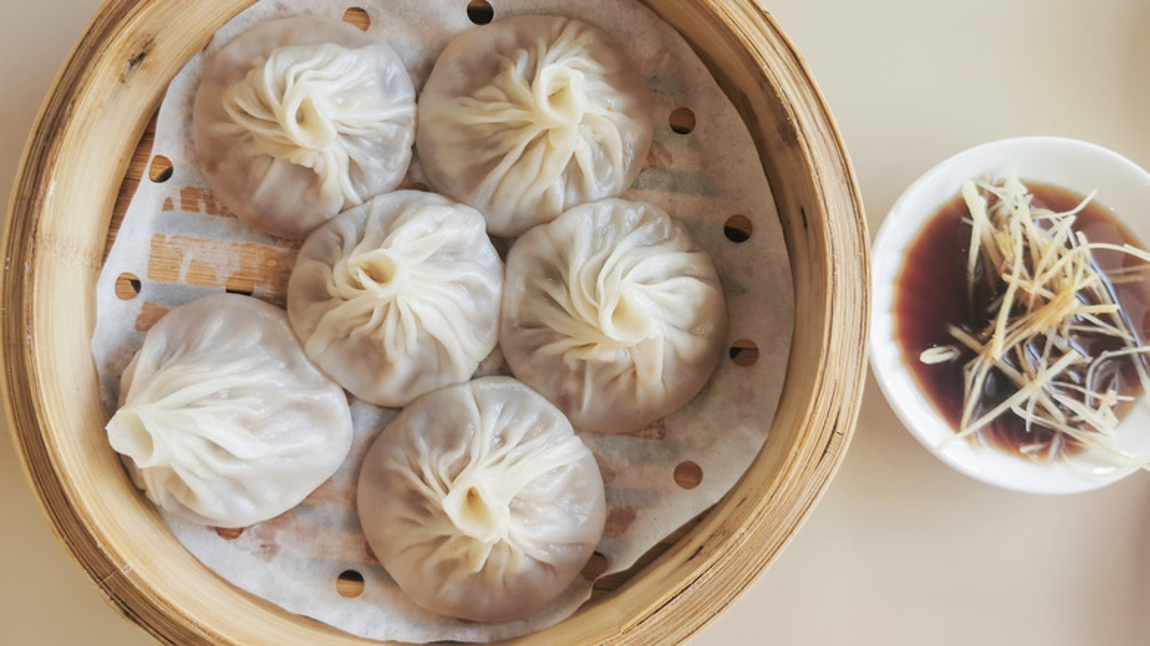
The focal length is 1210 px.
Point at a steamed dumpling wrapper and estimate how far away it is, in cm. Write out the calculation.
Location: (481, 502)
Opposite edges: (375, 443), (584, 561)
Size in the image = sqrt((584 - 375)**2 + (561 - 443)**2) = 240 px
Physical size ~ 5.0 cm
Depth = focal length * physical size / size in the image = 1210 * 5.0 / 240 = 25.2 cm
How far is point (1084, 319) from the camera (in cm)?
27.7
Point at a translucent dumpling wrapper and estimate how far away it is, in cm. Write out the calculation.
Location: (227, 415)
Opposite edges: (142, 347), (316, 485)
Size in the image = sqrt((316 - 142)**2 + (485 - 347)**2) = 222 px
Physical size ~ 4.6 cm
Depth = focal length * physical size / size in the image = 1210 * 4.6 / 222 = 25.1 cm
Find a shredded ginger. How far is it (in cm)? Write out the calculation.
Location: (1043, 322)
Opposite edges: (1010, 177), (1066, 443)
Size in the image = sqrt((1066 - 1010)**2 + (443 - 177)**2) = 272 px
Physical size ~ 6.1 cm
Depth = focal length * physical size / size in the image = 1210 * 6.1 / 272 = 27.1 cm
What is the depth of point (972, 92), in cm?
29.6
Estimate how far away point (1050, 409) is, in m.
0.274
